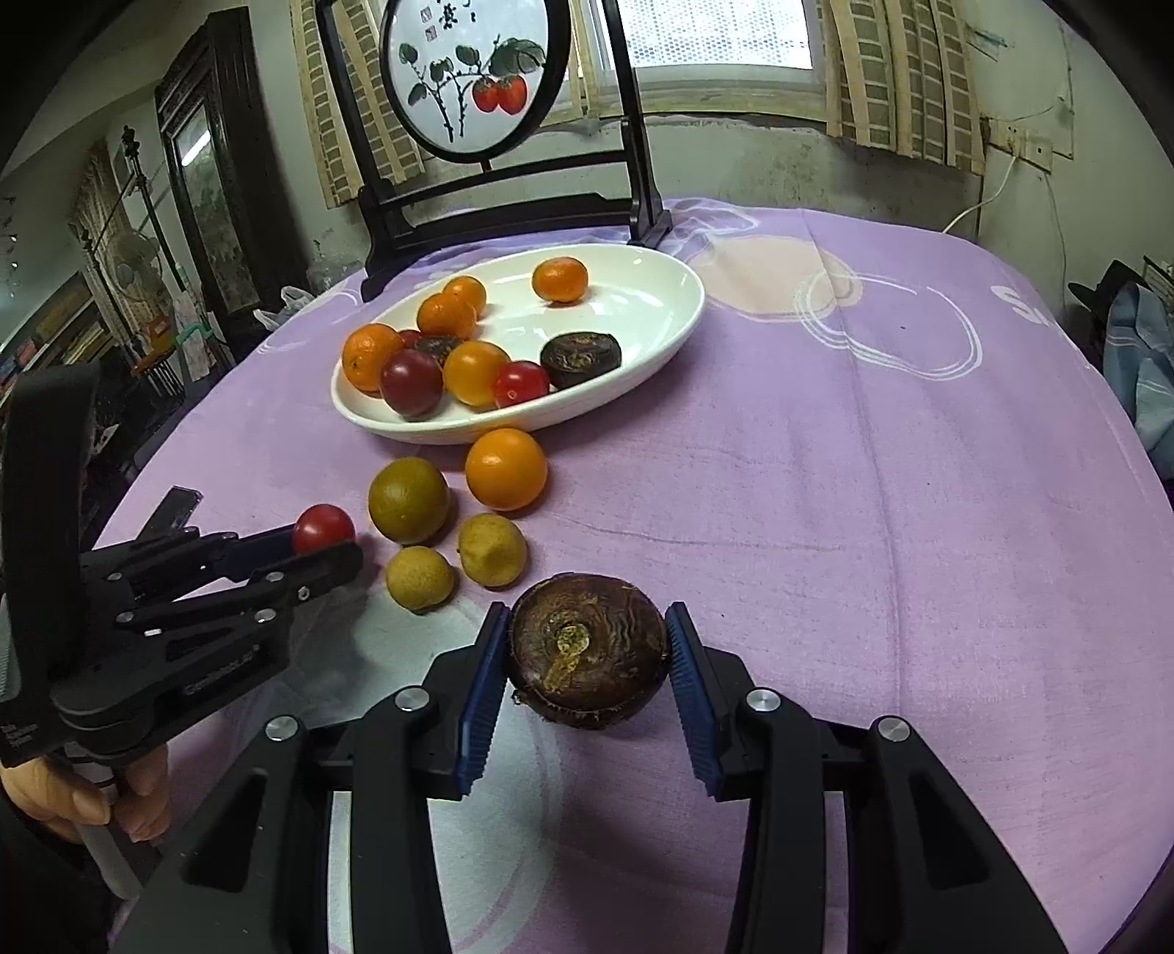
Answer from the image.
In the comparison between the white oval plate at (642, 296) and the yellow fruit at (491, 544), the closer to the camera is the yellow fruit.
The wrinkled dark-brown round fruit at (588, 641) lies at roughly 0.10 m from the camera.
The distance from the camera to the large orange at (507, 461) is 0.18 m.
